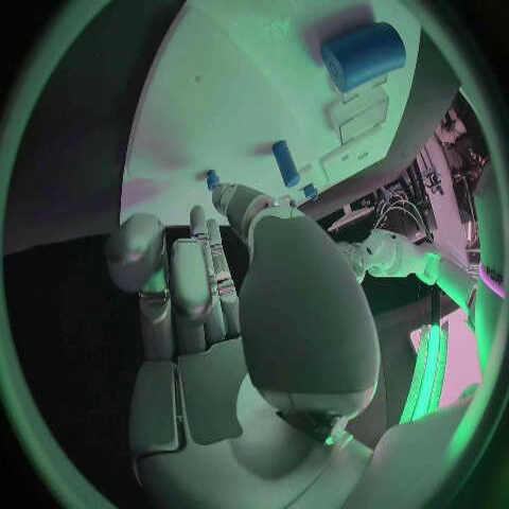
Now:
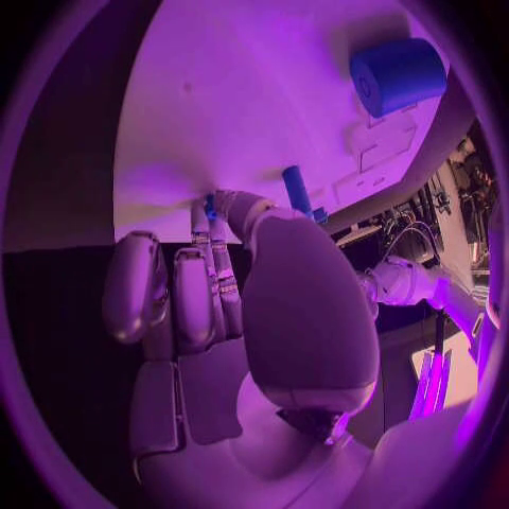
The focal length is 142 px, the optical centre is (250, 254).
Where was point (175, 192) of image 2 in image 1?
[178, 170]
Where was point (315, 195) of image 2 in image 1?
[304, 171]
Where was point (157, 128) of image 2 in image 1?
[167, 111]
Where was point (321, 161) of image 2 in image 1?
[306, 137]
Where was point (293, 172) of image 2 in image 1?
[282, 149]
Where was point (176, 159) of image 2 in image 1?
[181, 139]
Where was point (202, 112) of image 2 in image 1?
[203, 98]
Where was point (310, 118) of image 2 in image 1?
[292, 98]
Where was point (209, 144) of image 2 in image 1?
[208, 125]
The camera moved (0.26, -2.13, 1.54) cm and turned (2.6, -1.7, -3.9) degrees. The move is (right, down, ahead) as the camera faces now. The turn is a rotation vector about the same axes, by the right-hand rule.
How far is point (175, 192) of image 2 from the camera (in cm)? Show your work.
Match in image 1: (178, 170)
Lens distortion: too large to triangulate
Depth ≈ 10.6 cm
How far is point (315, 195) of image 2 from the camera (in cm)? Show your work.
Match in image 1: (304, 171)
Lens distortion: too large to triangulate
Depth ≈ 19.2 cm
